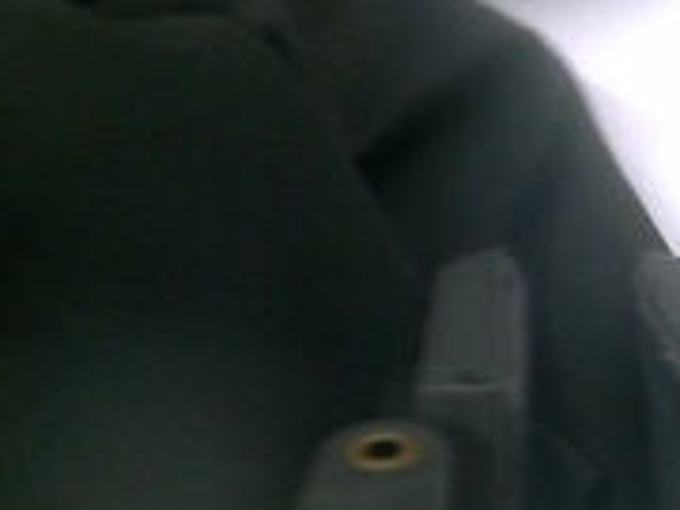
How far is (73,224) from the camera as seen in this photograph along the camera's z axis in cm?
13.8

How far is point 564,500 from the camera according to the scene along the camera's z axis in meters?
0.098

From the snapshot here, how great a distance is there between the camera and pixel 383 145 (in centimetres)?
14.6

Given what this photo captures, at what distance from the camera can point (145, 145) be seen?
145 mm

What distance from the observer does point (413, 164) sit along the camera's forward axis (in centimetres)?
14.8

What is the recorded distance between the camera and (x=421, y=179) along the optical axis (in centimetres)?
14.6
